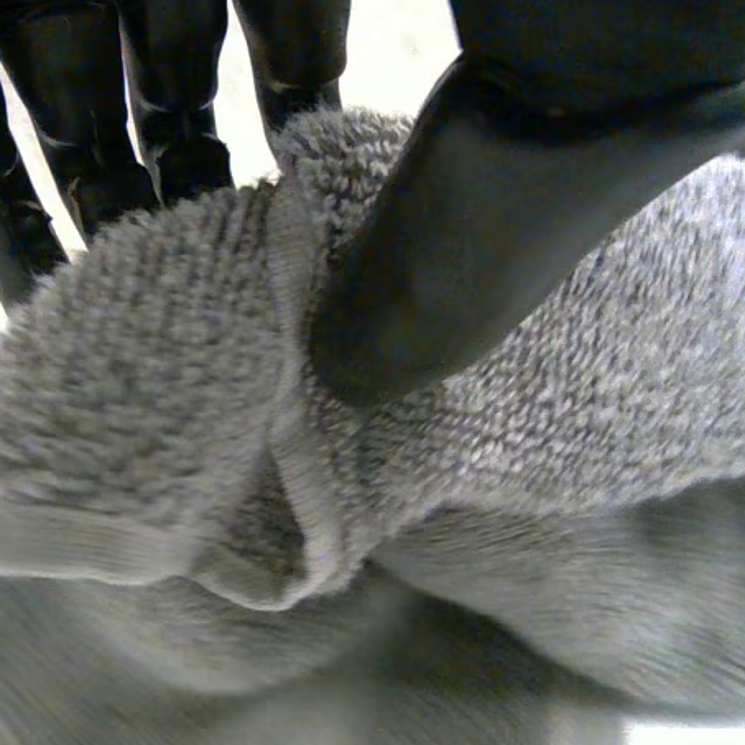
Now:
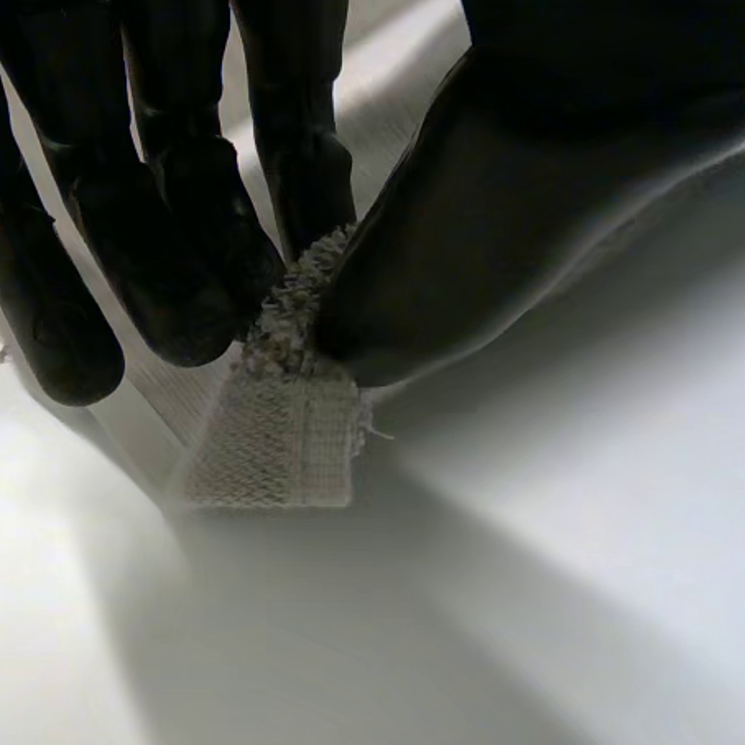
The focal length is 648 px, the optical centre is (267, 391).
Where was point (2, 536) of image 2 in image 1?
out of view
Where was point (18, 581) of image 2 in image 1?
out of view
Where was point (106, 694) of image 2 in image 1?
out of view
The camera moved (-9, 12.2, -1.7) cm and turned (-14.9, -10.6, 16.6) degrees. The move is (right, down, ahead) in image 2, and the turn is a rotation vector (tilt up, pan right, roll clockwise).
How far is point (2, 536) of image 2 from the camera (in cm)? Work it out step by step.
Same point in image 1: out of view, so can't triangulate
Depth by eye ≈ 26.1 cm
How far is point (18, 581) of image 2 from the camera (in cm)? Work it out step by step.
Same point in image 1: out of view, so can't triangulate
Depth by eye ≈ 23.8 cm
